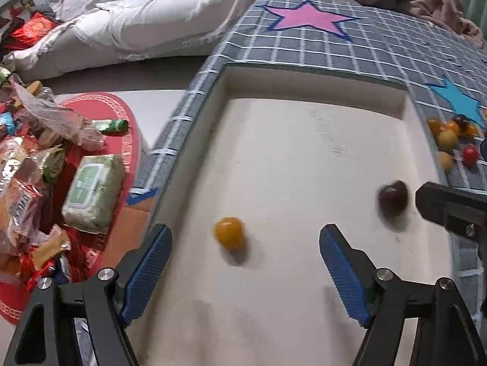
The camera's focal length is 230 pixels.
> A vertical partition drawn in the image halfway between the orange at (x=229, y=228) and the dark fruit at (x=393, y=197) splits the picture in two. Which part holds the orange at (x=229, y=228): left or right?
left
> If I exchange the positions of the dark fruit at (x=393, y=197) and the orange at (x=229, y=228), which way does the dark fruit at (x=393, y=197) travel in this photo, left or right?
left
